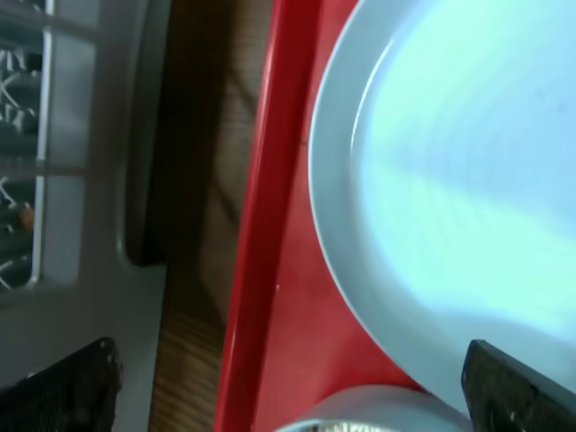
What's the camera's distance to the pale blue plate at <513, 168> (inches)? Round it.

~5 in

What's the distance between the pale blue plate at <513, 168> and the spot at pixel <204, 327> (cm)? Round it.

~16 cm

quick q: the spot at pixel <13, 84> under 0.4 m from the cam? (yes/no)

Yes

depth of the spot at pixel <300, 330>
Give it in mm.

~183 mm

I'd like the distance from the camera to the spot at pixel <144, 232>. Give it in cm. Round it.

~21 cm

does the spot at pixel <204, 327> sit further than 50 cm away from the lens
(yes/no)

No

